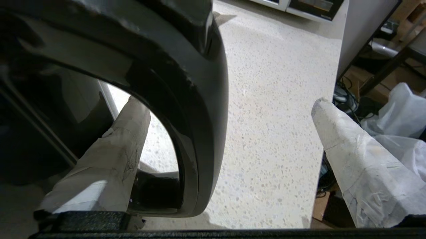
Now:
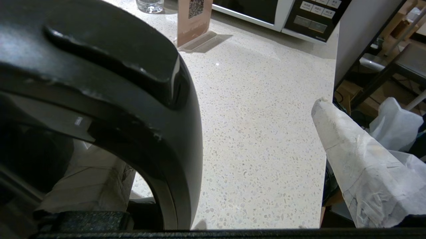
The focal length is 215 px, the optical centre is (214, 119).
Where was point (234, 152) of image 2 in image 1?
[234, 126]
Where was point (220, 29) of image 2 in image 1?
[224, 9]
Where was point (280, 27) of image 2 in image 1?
[284, 6]
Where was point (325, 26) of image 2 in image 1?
[331, 4]
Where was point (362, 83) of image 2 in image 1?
[373, 70]
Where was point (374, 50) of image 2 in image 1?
[389, 35]
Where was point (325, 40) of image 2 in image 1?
[331, 19]
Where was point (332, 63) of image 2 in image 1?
[338, 43]
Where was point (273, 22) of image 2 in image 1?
[277, 1]
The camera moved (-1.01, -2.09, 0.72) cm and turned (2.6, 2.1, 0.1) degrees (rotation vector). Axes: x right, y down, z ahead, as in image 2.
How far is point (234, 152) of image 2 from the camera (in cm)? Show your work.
Same point in image 1: (234, 126)
Lens distortion: small
Corrected for the turn = (234, 126) rotated by (-2.6, -2.1, -0.1) degrees = (226, 136)
Disparity in y = 136 - 152 = -16 px
Pixels from centre = 136 - 119 = 17 px
Depth = (focal length · move down - pixels from centre · move ahead) / disparity = (215 · (-2.09) - 17 · 0.72) / (-16) = (-449.35 - 12.24) / (-16) = -461.59 / (-16) = 28.8 cm
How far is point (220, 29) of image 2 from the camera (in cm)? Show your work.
Same point in image 1: (224, 9)
Lens distortion: small
Corrected for the turn = (224, 9) rotated by (-2.6, -2.1, -0.1) degrees = (216, 21)
Disparity in y = 21 - 29 = -8 px, too small to triangulate
Estimated depth ≈ 47.9 cm
